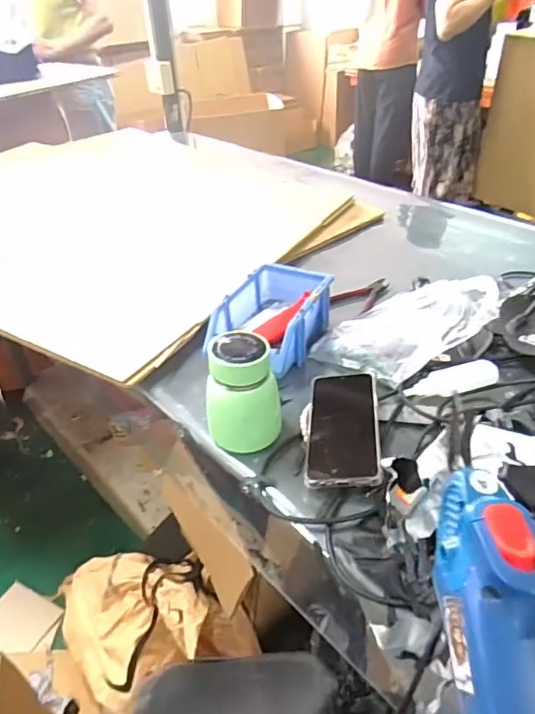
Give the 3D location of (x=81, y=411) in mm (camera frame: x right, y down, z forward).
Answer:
(-628, 185, 1697)

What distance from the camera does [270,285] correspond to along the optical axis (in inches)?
30.36

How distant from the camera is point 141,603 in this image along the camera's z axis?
39.58 inches

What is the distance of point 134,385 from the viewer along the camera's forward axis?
650 millimetres

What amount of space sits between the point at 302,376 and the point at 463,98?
1.876 meters

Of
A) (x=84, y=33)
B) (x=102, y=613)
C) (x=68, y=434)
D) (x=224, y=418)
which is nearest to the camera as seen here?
(x=224, y=418)

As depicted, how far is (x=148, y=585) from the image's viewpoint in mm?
952

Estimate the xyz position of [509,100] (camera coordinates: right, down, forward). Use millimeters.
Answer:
(952, -1008, 1980)

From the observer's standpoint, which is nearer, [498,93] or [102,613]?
[102,613]

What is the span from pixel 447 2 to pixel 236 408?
192.8 cm

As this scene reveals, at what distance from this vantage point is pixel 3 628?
1269 mm

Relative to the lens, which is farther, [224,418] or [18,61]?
[18,61]

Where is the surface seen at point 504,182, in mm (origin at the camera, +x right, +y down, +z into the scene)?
(999, -737, 2124)

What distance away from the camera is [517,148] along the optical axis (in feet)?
6.660

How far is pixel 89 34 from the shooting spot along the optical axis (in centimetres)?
228.6

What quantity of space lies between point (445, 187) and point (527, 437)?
1936 millimetres

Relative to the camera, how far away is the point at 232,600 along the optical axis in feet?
2.813

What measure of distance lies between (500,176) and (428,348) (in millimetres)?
1870

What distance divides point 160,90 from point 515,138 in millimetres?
1394

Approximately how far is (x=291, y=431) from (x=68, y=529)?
4.267ft

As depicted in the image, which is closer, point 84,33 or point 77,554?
point 77,554

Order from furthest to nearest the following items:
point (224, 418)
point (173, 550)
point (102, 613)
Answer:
point (173, 550) > point (102, 613) > point (224, 418)

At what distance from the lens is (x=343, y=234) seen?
103.2cm
